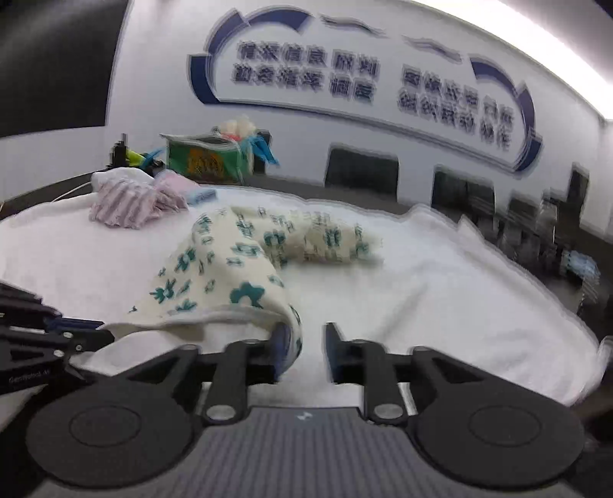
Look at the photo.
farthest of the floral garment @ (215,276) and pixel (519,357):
Pixel (519,357)
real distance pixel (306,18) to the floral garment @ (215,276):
9.8 feet
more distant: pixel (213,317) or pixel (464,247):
Pixel (464,247)
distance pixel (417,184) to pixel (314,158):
3.4 feet
